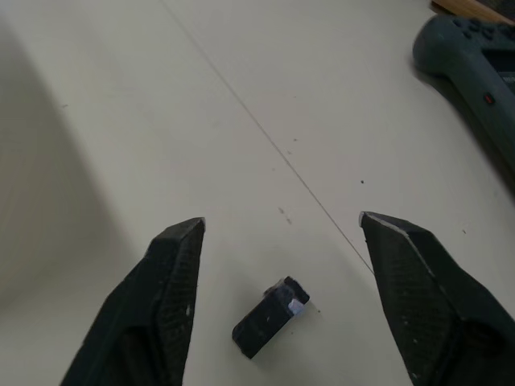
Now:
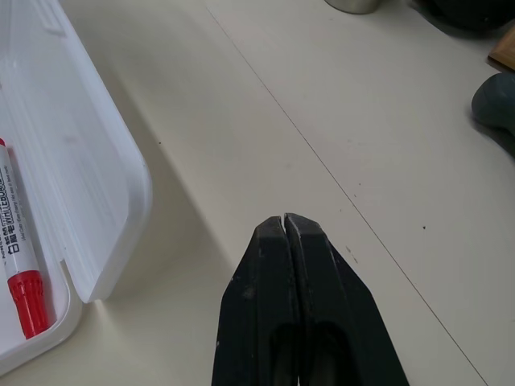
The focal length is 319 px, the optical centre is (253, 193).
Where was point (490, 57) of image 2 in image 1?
[434, 2]
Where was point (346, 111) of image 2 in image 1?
[280, 62]
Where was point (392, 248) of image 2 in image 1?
[329, 205]
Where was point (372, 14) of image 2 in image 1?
out of view
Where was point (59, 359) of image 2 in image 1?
out of view
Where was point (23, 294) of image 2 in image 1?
out of view
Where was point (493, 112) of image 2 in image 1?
[432, 57]
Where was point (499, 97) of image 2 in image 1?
[437, 41]
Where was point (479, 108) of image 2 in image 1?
[419, 54]
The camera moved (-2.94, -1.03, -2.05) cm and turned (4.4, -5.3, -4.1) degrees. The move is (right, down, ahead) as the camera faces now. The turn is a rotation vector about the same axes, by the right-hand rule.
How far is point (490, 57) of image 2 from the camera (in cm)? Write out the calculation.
In image 1: (434, 2)
Lens distortion: small
Corrected for the turn = (434, 2) rotated by (-4.4, 5.3, 4.1) degrees = (480, 38)
Parallax in y = 38 − 57 = -19 px
Pixels from centre = 38 − 193 = -155 px
Depth = (focal length × move down − pixels from centre × move ahead) ÷ parallax = (319 × (-1.03) − (-155) × (-2.05)) ÷ (-19) = (-328.57 − 317.75) ÷ (-19) = -646.32 ÷ (-19) = 34.0 cm
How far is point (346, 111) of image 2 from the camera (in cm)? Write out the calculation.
In image 1: (280, 62)
Lens distortion: small
Corrected for the turn = (280, 62) rotated by (-4.4, 5.3, 4.1) degrees = (317, 92)
Parallax in x = 317 − 346 = -29 px
Pixels from centre = 317 − 253 = 64 px
Depth = (focal length × move right − pixels from centre × move ahead) ÷ parallax = (319 × (-2.94) − 64 × (-2.05)) ÷ (-29) = (-937.86 − (-131.2)) ÷ (-29) = -806.66 ÷ (-29) = 27.8 cm
